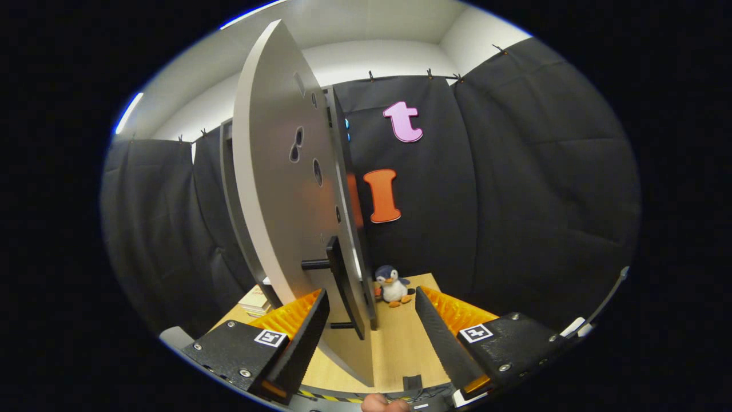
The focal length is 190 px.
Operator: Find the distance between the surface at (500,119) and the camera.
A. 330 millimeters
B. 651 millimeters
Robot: B. 651 millimeters
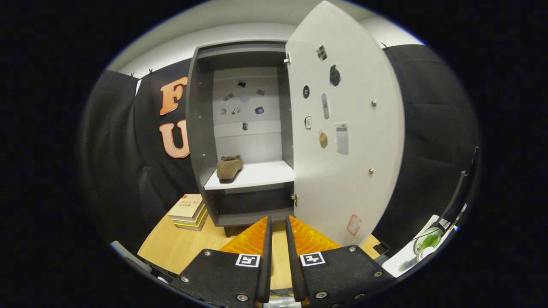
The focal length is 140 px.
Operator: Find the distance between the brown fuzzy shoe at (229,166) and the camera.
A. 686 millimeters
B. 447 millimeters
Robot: B. 447 millimeters
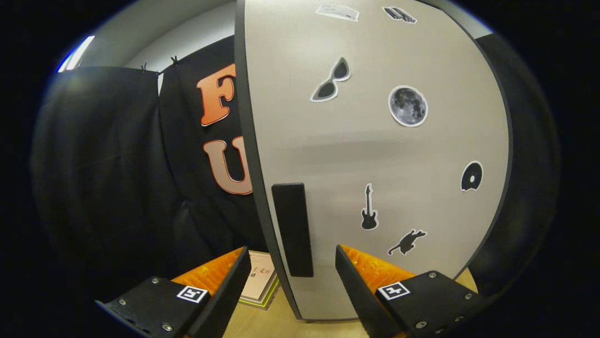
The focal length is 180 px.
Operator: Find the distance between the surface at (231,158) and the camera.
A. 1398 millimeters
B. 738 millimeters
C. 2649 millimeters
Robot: B. 738 millimeters
